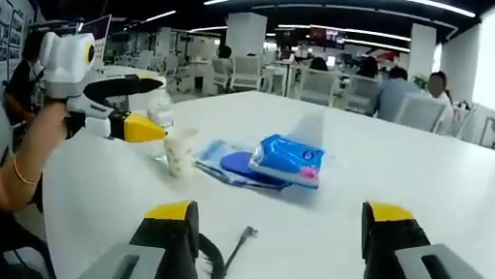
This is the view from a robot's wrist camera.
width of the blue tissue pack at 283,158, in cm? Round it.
7 cm.
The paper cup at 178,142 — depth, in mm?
330 mm.
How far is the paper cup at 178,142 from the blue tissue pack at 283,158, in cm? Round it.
19 cm.
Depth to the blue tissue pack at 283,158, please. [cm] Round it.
34 cm.
